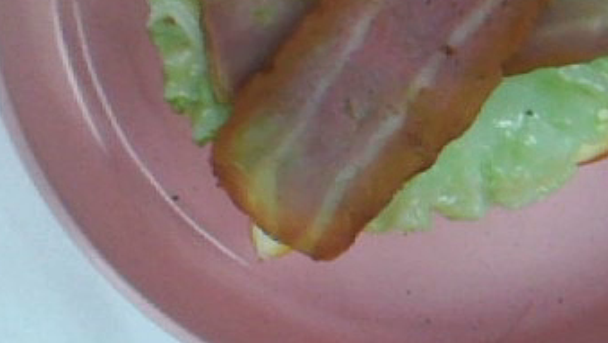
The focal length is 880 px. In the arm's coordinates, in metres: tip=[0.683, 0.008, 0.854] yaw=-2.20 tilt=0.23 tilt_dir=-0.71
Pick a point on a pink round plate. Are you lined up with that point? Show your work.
Pink round plate: at (515, 309)
Spot straight below the gripper: (289, 181)
Gap right in the picture ≈ 0.060 m
Gap up in the picture ≈ -0.039 m
Picture right, in the arm's axes = (cos(yaw), sin(yaw)) = (cos(-2.20), sin(-2.20)) = (-0.589, -0.808)
Picture up, in the arm's axes = (-sin(yaw), cos(yaw)) = (0.808, -0.589)
Move = gap right × picture right + gap up × picture up = 0.060 × (-0.589, -0.808) + (-0.039) × (0.808, -0.589) = (-0.067, -0.026) m
New position = tip + move = (0.683, 0.008) + (-0.067, -0.026) = (0.616, -0.018) m
Length of the move = √((-0.067)² + (-0.026)²) = 0.072 m
Lined up (within 0.02 m)? 0.072 ≥ 0.02, so no
